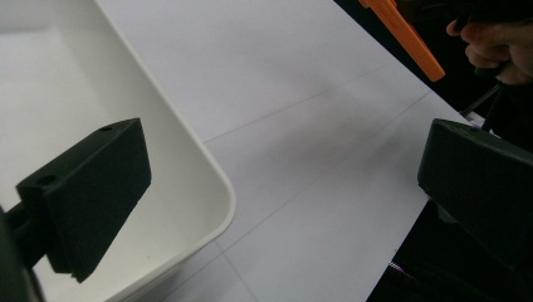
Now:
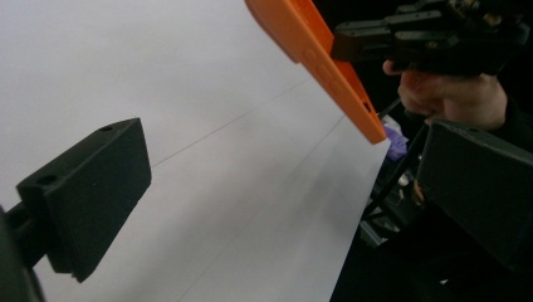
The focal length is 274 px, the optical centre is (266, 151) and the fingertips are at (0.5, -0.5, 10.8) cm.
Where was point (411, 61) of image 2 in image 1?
[470, 13]
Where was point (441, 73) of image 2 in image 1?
[499, 21]
